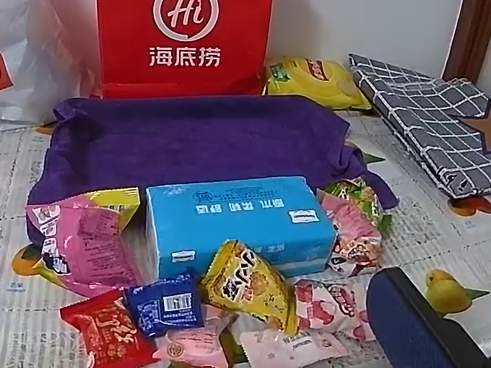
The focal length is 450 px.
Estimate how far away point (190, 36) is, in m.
0.57
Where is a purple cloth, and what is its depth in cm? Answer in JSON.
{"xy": [191, 141], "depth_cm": 56.7}
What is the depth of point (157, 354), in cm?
29.7
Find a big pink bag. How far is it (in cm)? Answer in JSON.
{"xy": [87, 246], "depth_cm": 34.4}
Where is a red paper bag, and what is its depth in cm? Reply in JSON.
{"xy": [188, 4], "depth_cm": 55.0}
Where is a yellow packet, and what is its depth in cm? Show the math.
Location: (253, 286)
Edge pixels: (246, 313), (267, 261)
Apparent span = √((267 - 246)² + (313 - 261)²) = 56 px
True span ≈ 4.4 cm
Depth = focal length · true span / apparent span = 450 · 4.4 / 56 = 35.4 cm
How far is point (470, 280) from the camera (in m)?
0.38
